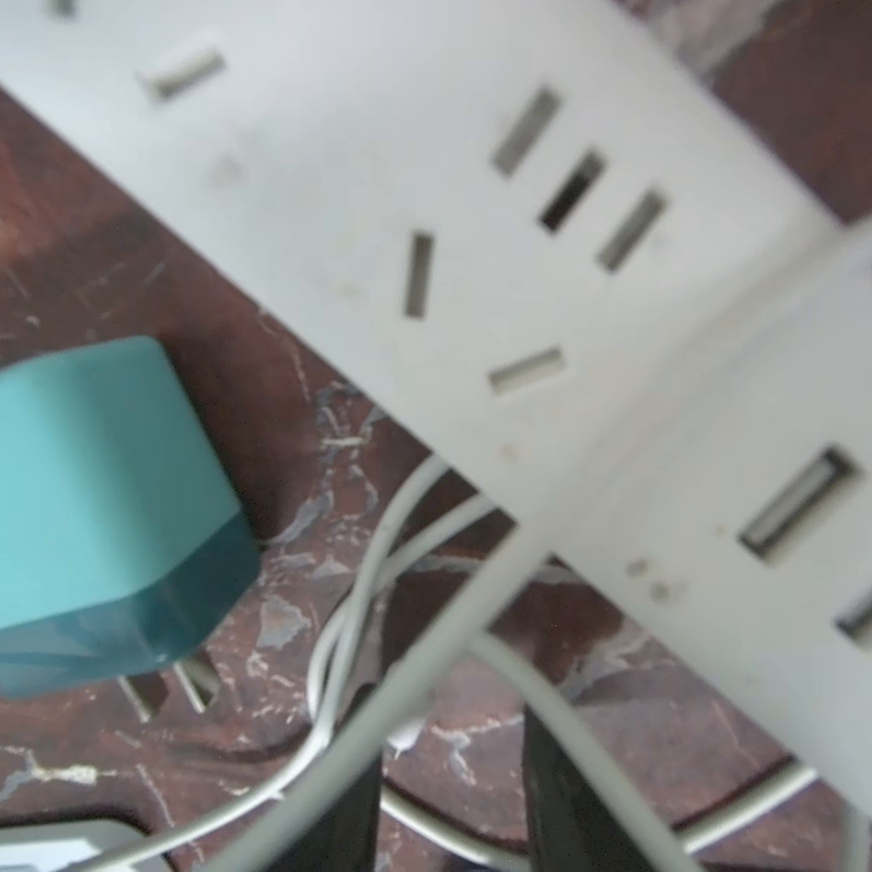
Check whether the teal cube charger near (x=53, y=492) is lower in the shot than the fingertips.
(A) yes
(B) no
B
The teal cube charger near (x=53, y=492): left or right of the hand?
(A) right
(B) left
B
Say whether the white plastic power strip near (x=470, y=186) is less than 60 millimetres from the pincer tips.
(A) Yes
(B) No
B
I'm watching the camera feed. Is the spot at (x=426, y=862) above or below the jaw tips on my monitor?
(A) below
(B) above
A
